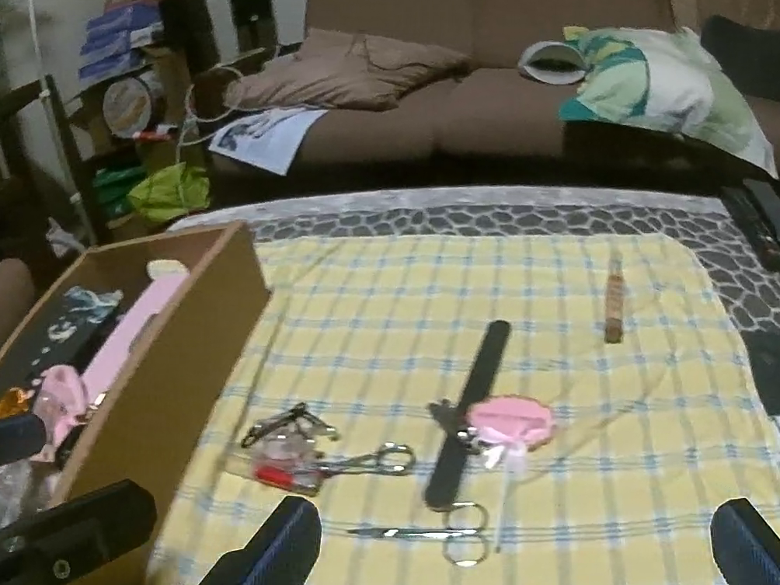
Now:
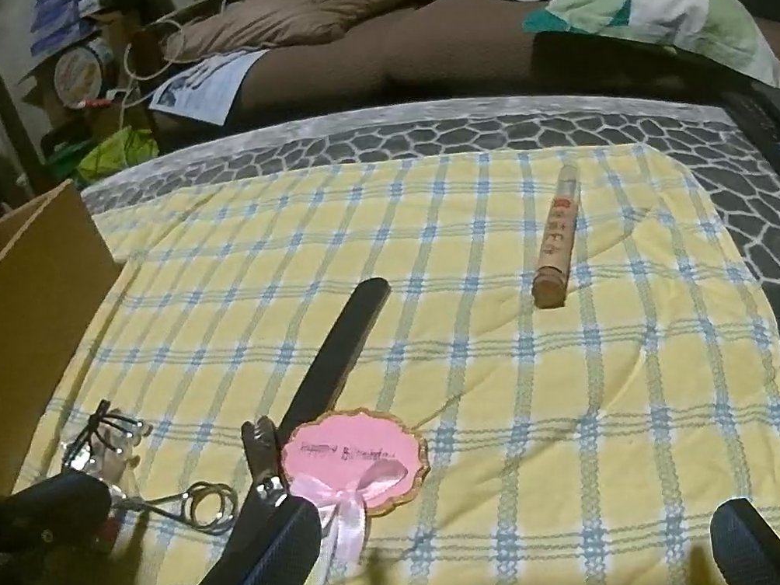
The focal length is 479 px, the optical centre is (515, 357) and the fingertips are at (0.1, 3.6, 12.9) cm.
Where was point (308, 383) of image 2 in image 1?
[472, 381]
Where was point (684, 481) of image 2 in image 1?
[695, 431]
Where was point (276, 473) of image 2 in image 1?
[467, 428]
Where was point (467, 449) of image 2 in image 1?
[577, 416]
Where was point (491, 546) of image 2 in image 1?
[597, 463]
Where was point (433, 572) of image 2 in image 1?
[567, 477]
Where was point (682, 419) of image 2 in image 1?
[693, 402]
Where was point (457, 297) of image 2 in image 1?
[556, 334]
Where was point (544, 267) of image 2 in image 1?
[611, 318]
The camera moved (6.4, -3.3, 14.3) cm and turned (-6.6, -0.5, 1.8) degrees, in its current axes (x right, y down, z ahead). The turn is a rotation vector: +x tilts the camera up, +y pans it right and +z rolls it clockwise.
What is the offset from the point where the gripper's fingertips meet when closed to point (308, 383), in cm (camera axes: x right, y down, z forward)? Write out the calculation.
Same point in image 1: (472, 381)
Lens distortion: too large to triangulate
Depth by eye ≈ 19.9 cm
Right of the camera ≈ -9.2 cm
Down from the camera ≈ 1.2 cm
From the fingertips = (right, down, depth) - fingertips = (-9.2, 1.2, 19.9) - (0.1, 3.6, 12.9) = (-9.3, -2.4, 7.0) cm
Between the fingers? no
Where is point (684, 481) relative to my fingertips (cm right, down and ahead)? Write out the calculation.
Same point in image 1: (695, 431)
Lens distortion: small
Without the rotation = (695, 431) rotated by (6.6, 0.5, -1.8) degrees = (699, 370)
Parallax in y = 370 - 481 = -111 px
Pixels from centre = 370 - 357 = 13 px
Depth = (focal length * move down - pixels from centre * move ahead) / parallax = (479 * (-3.3) - 13 * 14.3) / (-111) = (-1580.7 - 185.9) / (-111) = -1766.6 / (-111) = 15.9 cm
Right of the camera ≈ 6.0 cm
Down from the camera ≈ 4.4 cm
From the fingertips = (right, down, depth) - fingertips = (6.0, 4.4, 15.9) - (0.1, 3.6, 12.9) = (5.9, 0.8, 3.0) cm
Between the fingers? no
